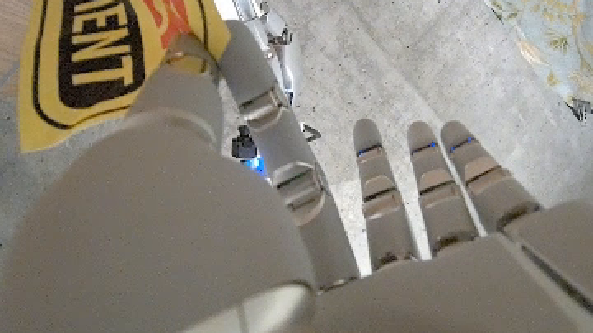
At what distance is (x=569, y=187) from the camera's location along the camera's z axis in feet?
3.703

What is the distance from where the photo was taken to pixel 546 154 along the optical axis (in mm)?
1085

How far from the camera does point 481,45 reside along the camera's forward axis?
0.977 meters

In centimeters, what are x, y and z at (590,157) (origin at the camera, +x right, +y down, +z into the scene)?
(101.2, -3.0, 113.0)

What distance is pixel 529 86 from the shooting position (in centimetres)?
103.2

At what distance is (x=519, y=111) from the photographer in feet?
3.402

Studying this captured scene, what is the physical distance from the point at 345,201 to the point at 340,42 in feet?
1.240

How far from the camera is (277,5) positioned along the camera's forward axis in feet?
2.832

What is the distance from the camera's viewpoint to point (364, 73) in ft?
3.040

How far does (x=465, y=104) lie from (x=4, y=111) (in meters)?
1.062

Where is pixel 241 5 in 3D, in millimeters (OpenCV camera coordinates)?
(-57, -163, 422)

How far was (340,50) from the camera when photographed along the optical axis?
90.5 cm

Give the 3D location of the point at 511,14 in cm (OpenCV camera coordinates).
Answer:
(49.3, -32.1, 78.3)

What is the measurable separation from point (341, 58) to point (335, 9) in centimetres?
10.6

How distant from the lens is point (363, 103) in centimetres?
94.0
